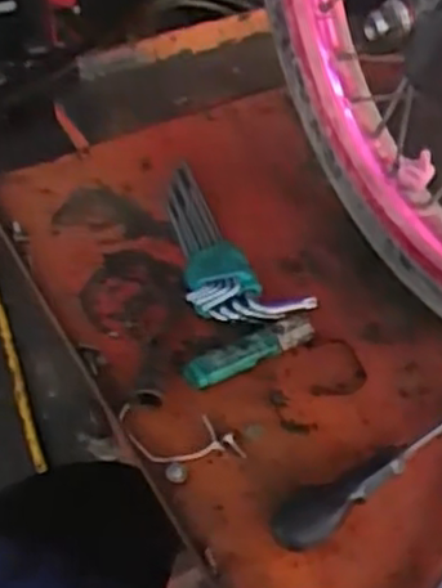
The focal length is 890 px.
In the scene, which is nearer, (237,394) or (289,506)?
(289,506)

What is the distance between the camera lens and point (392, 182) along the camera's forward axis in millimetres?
693

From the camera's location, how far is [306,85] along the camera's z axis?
0.721 metres

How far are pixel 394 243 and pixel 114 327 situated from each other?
0.746ft

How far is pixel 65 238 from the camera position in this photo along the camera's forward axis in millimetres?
746

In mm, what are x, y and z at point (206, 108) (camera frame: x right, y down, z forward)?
(-13, -175, 853)

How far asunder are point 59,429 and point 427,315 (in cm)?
56.8

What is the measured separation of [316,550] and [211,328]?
0.193 meters

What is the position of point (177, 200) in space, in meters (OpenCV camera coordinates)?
(-0.037, -0.079, 0.761)

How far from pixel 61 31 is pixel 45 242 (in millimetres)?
1140

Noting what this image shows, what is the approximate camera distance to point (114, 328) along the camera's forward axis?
2.230 feet

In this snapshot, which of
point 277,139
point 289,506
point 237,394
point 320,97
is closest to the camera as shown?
point 289,506

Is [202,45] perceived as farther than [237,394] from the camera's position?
Yes

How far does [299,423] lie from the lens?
62.3 centimetres

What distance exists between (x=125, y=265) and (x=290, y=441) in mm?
210

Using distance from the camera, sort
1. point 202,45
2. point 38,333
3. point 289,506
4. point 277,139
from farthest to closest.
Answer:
point 38,333, point 202,45, point 277,139, point 289,506

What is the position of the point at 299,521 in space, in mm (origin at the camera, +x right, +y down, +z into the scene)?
(50, 145, 554)

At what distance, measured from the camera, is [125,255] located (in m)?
0.732

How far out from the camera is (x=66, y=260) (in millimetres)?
729

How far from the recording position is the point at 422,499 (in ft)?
1.908

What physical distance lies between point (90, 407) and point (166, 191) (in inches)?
15.77

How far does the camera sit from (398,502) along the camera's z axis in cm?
58.2

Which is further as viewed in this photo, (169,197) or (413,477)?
(169,197)
